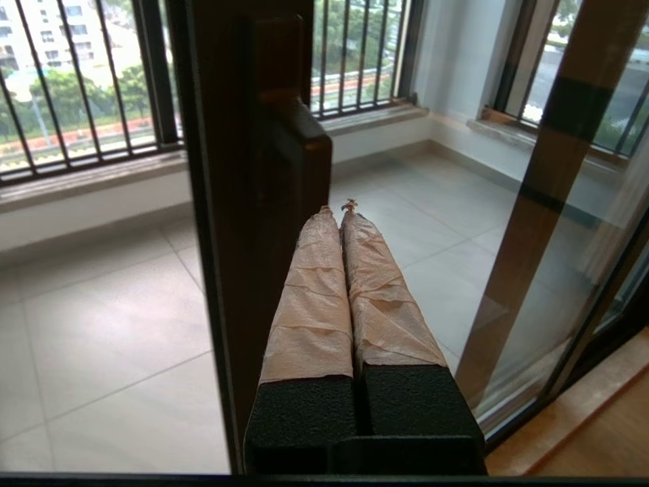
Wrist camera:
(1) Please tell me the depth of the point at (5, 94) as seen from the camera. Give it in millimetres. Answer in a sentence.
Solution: Along the camera's viewing axis, the point at (5, 94) is 1444 millimetres out.
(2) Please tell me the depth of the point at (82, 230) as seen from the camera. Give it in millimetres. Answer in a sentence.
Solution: Along the camera's viewing axis, the point at (82, 230) is 1679 millimetres out.
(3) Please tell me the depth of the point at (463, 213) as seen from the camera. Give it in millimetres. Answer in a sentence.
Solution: Along the camera's viewing axis, the point at (463, 213) is 2311 millimetres out.
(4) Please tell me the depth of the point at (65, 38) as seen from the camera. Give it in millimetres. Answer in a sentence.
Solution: Along the camera's viewing axis, the point at (65, 38) is 1477 millimetres out.
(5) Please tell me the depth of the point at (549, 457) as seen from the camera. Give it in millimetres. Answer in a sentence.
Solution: Along the camera's viewing axis, the point at (549, 457) is 1273 millimetres out.
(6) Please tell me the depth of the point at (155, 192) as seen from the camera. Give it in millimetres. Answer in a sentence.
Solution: Along the camera's viewing axis, the point at (155, 192) is 1795 millimetres out.
